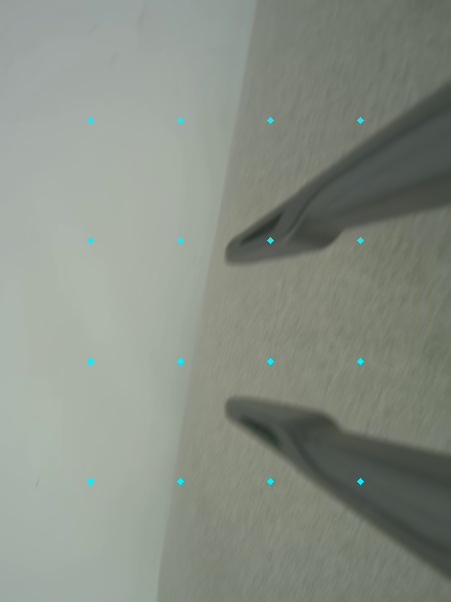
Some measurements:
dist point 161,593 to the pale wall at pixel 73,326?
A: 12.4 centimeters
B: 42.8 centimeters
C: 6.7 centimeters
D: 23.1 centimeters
B

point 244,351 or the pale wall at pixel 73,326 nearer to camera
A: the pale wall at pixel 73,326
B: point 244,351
B

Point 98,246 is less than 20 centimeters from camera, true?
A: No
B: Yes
A

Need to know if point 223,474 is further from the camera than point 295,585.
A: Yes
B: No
A

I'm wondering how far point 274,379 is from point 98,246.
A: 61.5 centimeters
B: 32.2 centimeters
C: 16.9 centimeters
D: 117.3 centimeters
B

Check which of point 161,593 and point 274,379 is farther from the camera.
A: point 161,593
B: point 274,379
A

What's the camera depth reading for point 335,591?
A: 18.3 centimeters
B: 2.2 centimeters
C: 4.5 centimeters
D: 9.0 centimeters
A

